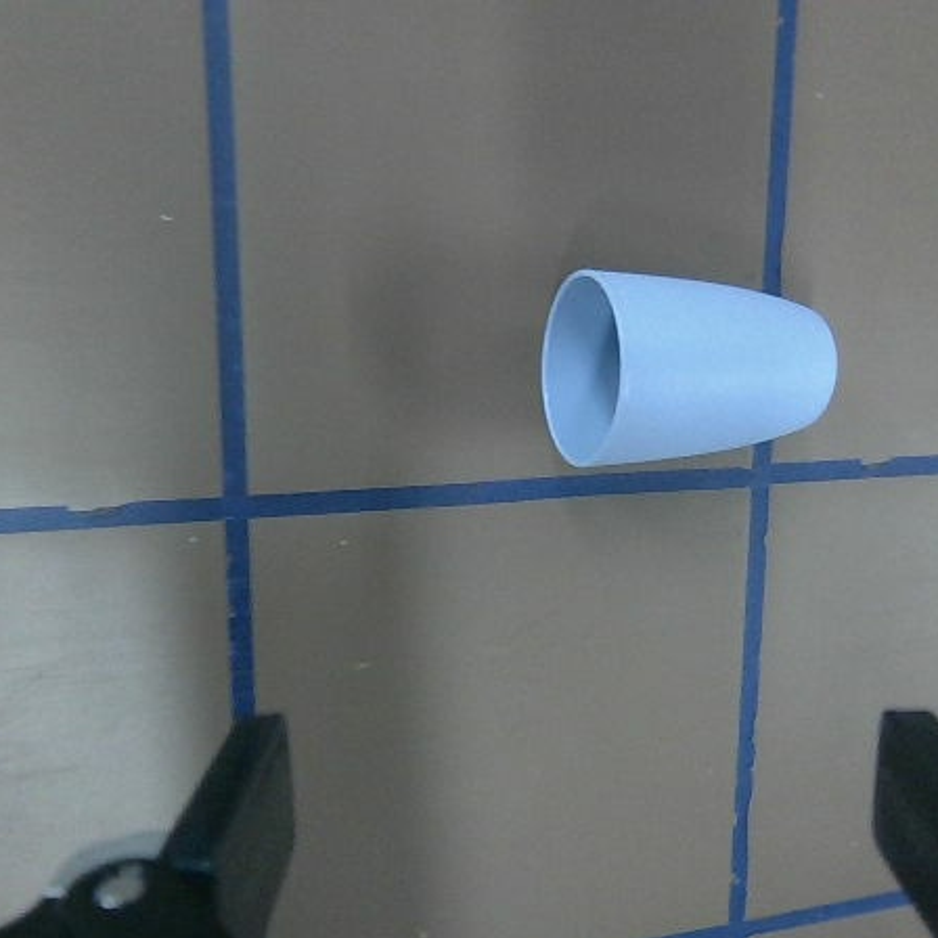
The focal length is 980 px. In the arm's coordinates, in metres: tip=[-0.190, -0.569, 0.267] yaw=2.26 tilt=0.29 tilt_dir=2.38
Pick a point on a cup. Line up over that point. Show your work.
Cup: at (664, 367)
Spot straight below the gripper: (373, 488)
Gap right in the image ≈ 0.102 m
Gap up in the image ≈ 0.051 m
Image right, in the arm's axes = (cos(yaw), sin(yaw)) = (cos(2.26), sin(2.26)) = (-0.636, 0.772)
Image up, in the arm's axes = (-sin(yaw), cos(yaw)) = (-0.772, -0.636)
Move = gap right * image right + gap up * image up = 0.102 * (-0.636, 0.772) + 0.051 * (-0.772, -0.636) = (-0.104, 0.046) m
Target = tip + move = (-0.190, -0.569) + (-0.104, 0.046) = (-0.294, -0.523) m
Distance to move = sqrt((-0.104)^2 + 0.046^2) = 0.114 m
Lined up already (within 0.02 m)? 0.114 >= 0.02, so no
